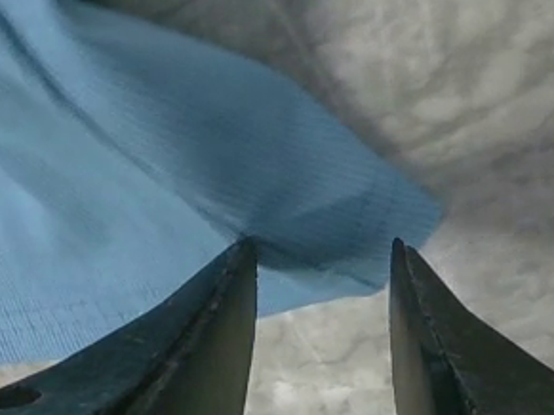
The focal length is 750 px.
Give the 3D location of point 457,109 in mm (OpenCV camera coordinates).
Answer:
(37, -20, 148)

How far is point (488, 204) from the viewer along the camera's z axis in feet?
0.505

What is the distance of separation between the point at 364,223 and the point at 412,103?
0.028 metres

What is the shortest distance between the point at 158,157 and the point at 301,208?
0.032 m

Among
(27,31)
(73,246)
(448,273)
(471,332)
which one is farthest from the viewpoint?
(73,246)

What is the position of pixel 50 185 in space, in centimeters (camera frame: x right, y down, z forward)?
(-5.3, -0.5, 18.3)

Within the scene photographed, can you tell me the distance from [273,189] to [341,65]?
1.16 inches

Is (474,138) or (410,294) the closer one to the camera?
(410,294)

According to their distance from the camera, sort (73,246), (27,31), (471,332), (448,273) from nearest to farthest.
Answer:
(471,332)
(27,31)
(448,273)
(73,246)

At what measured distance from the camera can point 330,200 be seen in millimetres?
159

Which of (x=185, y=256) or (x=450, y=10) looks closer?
(x=450, y=10)

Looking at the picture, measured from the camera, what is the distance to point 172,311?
11.0 centimetres

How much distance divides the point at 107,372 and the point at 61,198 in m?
0.106

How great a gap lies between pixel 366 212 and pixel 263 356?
0.058 meters

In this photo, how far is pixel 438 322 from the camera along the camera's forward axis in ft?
0.330

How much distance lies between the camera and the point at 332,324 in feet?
0.602

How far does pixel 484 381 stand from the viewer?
8.0 centimetres

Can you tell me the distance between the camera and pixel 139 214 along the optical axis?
0.591 feet

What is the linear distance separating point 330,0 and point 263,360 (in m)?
0.096

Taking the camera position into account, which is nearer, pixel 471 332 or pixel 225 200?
pixel 471 332

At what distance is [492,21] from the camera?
0.138 m

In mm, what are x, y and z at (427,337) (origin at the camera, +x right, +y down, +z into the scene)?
(19, 17, 96)

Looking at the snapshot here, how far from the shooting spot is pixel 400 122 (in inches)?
6.07
